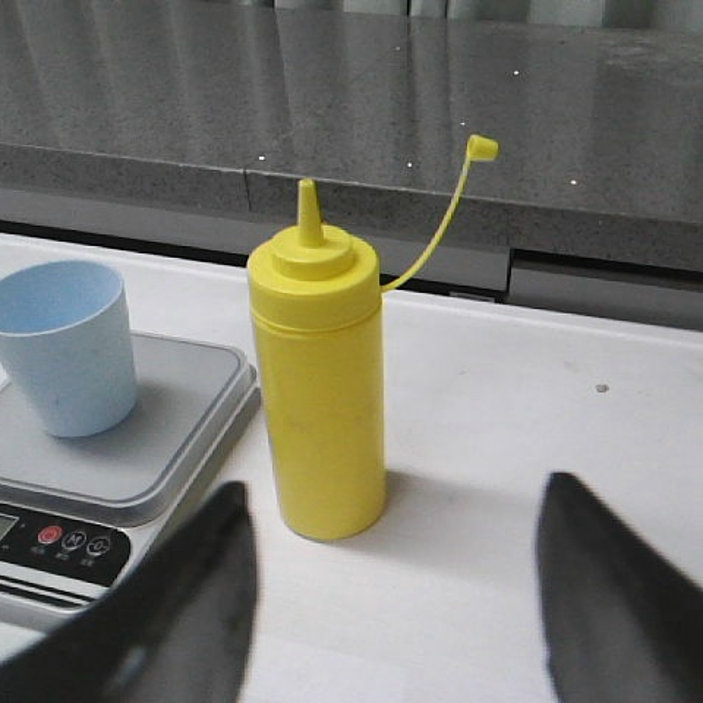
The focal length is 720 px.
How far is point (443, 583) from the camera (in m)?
0.380
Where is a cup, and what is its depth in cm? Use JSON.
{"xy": [34, 337], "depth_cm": 35.4}
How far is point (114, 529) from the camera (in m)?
0.376
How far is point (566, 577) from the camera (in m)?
0.097
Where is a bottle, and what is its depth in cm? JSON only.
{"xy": [314, 277], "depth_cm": 31.5}
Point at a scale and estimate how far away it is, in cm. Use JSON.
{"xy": [43, 519], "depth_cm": 38.0}
